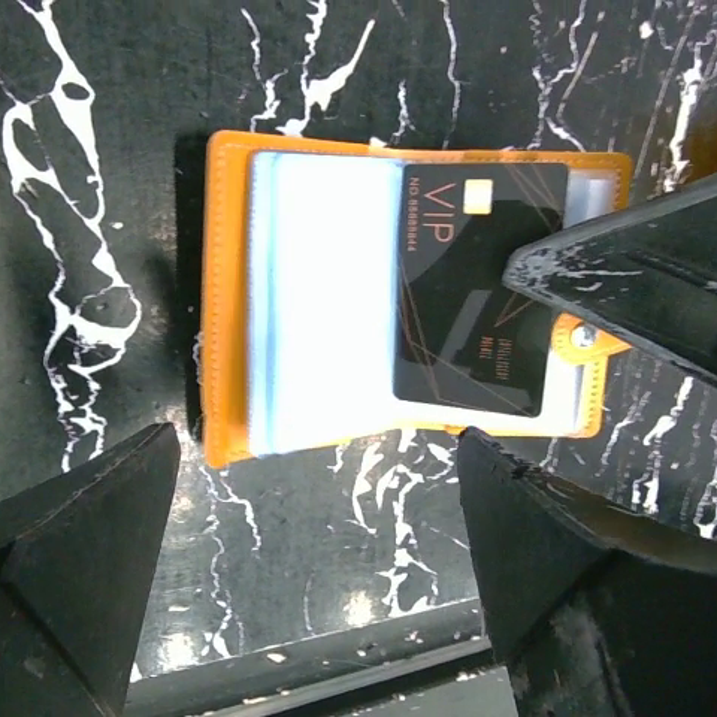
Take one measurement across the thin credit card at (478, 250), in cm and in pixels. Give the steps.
True span ~ 8.4 cm
Edges: (464, 407), (486, 163)
Apparent span = sqrt((486 - 464)**2 + (407 - 163)**2) = 245 px
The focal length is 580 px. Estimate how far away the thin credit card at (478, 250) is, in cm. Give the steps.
Distance from the camera = focal length * true span / apparent span = 580 * 8.4 / 245 = 19.9 cm
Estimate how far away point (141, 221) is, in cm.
17.7
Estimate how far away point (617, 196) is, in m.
0.20
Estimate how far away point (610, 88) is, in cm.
23.9
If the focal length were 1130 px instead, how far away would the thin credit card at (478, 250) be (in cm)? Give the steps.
Distance from the camera = focal length * true span / apparent span = 1130 * 8.4 / 245 = 38.7 cm
